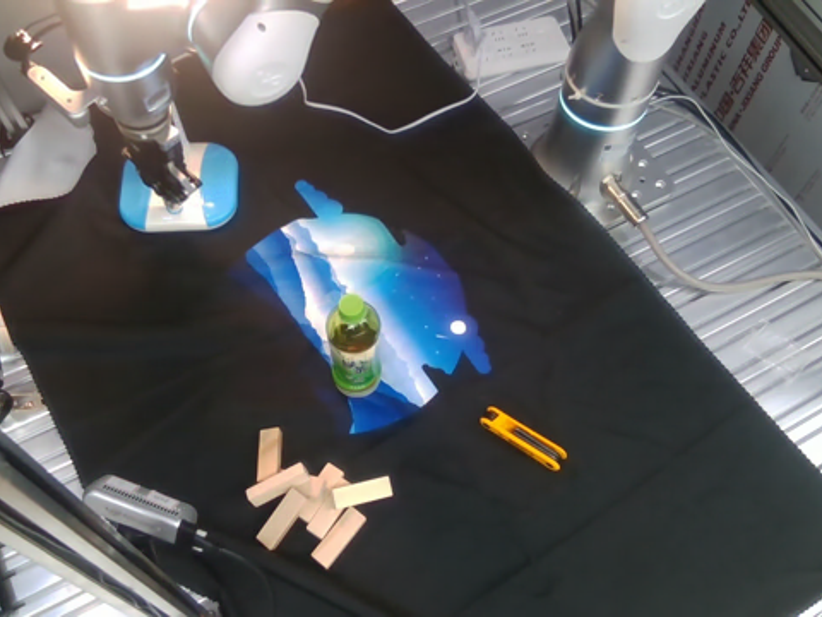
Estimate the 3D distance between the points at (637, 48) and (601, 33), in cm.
4.8
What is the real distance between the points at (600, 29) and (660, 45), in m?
0.075
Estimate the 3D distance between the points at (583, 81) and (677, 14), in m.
0.152
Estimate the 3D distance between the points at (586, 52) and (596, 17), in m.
0.049
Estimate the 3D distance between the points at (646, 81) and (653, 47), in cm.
6.3
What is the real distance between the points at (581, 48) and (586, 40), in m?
0.017
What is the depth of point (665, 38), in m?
0.951
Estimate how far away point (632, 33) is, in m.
0.927
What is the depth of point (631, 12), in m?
0.896
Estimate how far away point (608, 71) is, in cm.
99.7
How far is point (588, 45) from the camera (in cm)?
99.8
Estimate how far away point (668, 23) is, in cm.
92.4
